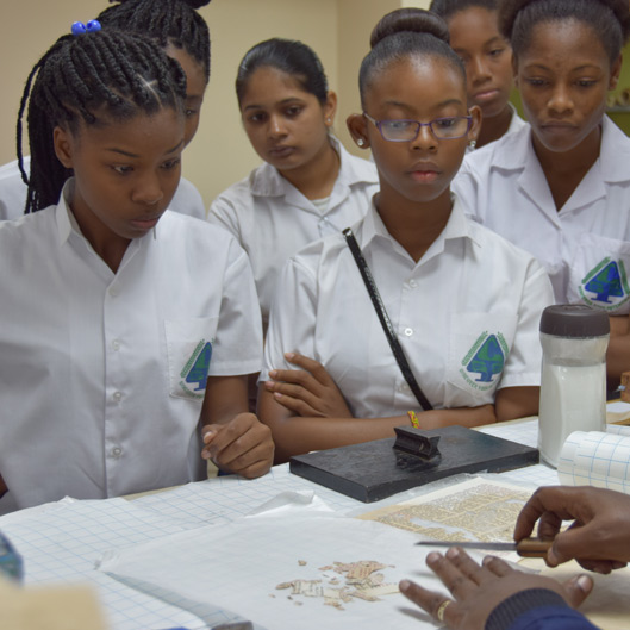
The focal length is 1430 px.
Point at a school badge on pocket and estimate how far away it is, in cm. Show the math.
Pixel: (485, 361)
Edge pixels: (473, 387), (499, 332)
Span in pixels = √((499 − 473)² + (387 − 332)²) = 61 px
True span ≈ 8.2 cm
Depth = focal length × true span ÷ span in pixels = 1430 × 8.2 ÷ 61 = 192.2 cm
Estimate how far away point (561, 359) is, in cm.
174.4
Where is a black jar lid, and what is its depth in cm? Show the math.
Pixel: (574, 322)
Edge pixels: (542, 319), (610, 324)
Span in pixels = √((610 − 542)² + (324 − 319)²) = 68 px
True span ≈ 8.2 cm
Depth = focal length × true span ÷ span in pixels = 1430 × 8.2 ÷ 68 = 172.4 cm
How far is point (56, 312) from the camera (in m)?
1.757
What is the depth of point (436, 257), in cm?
198.6
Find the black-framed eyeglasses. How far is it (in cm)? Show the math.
Pixel: (415, 126)
Edge pixels: (376, 129), (471, 126)
Span in pixels = √((471 − 376)² + (129 − 126)²) = 95 px
True span ≈ 12.9 cm
Depth = focal length × true span ÷ span in pixels = 1430 × 12.9 ÷ 95 = 194.2 cm
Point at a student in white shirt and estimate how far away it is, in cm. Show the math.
Pixel: (410, 269)
Edge pixels: (381, 437), (438, 19)
Span in pixels = √((438 − 381)² + (437 − 19)²) = 422 px
True span ≈ 57.8 cm
Depth = focal length × true span ÷ span in pixels = 1430 × 57.8 ÷ 422 = 195.9 cm
